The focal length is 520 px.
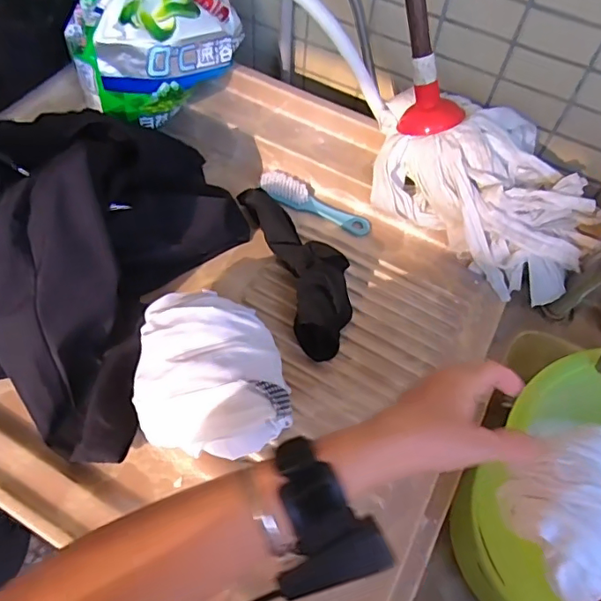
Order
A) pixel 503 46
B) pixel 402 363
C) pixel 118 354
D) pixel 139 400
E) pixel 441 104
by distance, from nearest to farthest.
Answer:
pixel 139 400, pixel 118 354, pixel 402 363, pixel 441 104, pixel 503 46

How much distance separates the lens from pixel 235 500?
284mm

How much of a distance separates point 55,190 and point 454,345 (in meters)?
0.441

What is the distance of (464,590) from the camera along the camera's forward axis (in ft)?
2.376

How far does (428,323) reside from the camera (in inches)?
23.92

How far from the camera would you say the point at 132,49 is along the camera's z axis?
640 mm

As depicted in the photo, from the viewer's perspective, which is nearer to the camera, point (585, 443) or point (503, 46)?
point (585, 443)

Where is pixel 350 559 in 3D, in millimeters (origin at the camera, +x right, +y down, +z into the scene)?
(29, 152, 306)

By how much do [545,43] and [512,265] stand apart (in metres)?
0.292

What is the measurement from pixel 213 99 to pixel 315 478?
2.065ft

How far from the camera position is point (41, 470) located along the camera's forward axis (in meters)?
0.470

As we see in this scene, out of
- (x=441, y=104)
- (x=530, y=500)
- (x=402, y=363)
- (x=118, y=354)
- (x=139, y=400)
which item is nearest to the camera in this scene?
(x=530, y=500)

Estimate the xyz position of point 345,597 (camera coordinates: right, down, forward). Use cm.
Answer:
(3.8, 24.9, 43.7)

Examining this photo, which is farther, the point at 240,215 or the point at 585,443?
the point at 240,215

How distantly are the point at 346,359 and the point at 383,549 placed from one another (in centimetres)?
27.6

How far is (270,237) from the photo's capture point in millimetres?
629

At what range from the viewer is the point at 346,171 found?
27.59 inches

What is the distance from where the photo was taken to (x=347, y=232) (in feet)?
2.273

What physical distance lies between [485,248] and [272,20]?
1.638 feet

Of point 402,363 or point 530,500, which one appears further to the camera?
point 402,363

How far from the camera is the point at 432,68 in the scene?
593mm

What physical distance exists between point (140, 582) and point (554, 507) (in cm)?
29.5

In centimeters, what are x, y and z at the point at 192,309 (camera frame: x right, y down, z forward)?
(-10.0, 0.9, 48.3)
